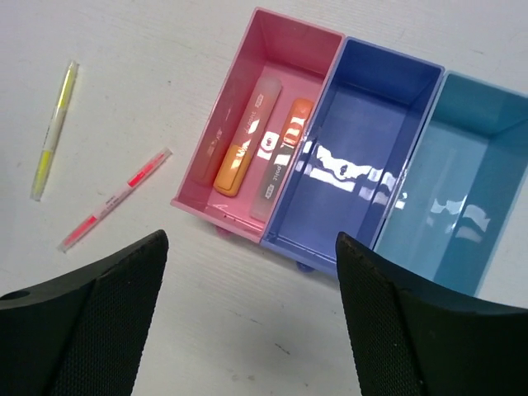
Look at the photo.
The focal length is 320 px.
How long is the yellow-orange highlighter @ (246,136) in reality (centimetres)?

11.9

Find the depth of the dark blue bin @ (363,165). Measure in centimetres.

29.4

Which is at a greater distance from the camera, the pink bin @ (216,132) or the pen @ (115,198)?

pen

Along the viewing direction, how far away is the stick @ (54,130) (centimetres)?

34.3

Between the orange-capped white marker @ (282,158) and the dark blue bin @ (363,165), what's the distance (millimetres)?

74

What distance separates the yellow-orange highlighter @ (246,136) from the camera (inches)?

11.7

